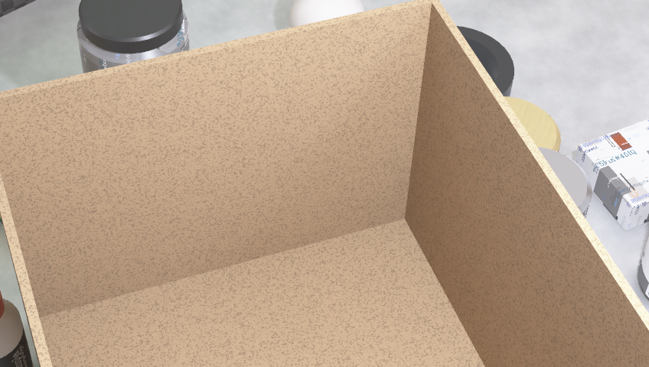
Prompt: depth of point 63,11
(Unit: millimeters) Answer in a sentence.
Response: Seen from the camera, point 63,11 lies at a depth of 1108 millimetres.

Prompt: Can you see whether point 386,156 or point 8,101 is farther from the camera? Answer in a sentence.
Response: Of point 386,156 and point 8,101, the more distant from the viewpoint is point 386,156.

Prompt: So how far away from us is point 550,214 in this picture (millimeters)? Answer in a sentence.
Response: From the viewpoint of this photo, point 550,214 is 699 millimetres away.

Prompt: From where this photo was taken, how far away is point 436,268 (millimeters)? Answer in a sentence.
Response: Along the camera's viewing axis, point 436,268 is 910 millimetres out.

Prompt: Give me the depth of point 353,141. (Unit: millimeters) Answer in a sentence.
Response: In camera coordinates, point 353,141 has a depth of 863 millimetres.

